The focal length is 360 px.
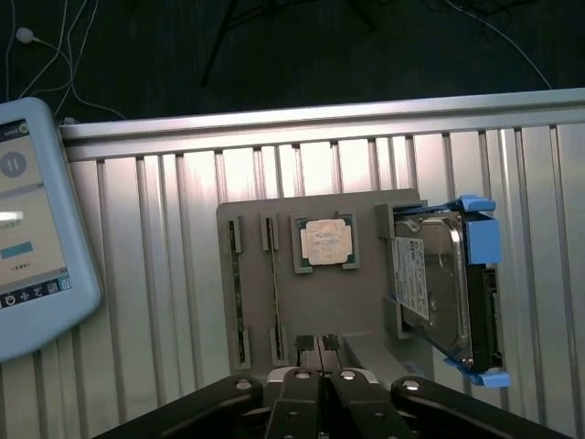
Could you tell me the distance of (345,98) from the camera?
3.943 feet

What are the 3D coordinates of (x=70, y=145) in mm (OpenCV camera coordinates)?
(-226, -80, 365)

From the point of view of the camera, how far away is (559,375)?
380 mm

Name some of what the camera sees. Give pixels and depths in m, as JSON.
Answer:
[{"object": "light-blue tablet", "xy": [32, 230], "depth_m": 0.329}]

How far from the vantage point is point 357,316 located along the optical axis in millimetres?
364

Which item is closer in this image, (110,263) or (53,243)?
(53,243)

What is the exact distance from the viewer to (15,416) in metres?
0.356

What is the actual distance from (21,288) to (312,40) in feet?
3.787

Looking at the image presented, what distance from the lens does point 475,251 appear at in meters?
0.215

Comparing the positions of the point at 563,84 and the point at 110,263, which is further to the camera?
the point at 563,84

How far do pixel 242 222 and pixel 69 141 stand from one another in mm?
197

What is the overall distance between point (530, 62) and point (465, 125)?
3.894ft

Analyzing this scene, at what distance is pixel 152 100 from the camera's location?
118.5 cm

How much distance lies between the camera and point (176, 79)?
118.9 centimetres

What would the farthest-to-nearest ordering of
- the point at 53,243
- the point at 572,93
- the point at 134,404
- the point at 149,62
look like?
the point at 149,62 → the point at 572,93 → the point at 134,404 → the point at 53,243

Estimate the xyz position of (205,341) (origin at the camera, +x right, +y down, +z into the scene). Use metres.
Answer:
(-0.087, 0.119, 0.363)

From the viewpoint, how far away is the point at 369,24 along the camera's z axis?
1212 mm

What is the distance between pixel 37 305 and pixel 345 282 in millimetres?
288
